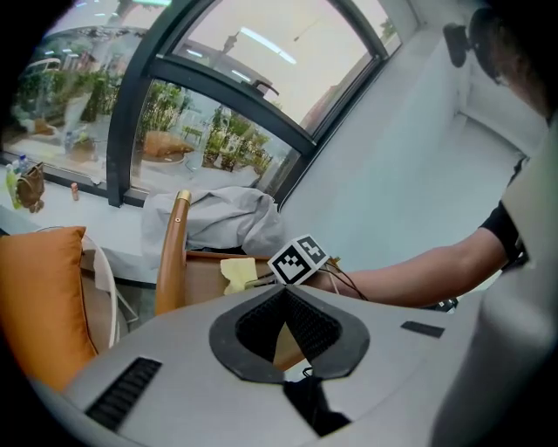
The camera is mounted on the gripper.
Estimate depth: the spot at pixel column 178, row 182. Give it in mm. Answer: approximately 688 millimetres
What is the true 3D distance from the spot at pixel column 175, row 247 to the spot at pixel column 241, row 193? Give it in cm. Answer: approximately 54.9 centimetres
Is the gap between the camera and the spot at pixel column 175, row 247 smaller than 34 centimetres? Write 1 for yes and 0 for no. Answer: 1
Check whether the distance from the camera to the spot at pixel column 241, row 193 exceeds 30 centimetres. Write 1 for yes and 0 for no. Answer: 1
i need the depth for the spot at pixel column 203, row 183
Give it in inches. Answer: approximately 28.4 inches
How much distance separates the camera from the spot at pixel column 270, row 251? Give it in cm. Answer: approximately 64.5 centimetres
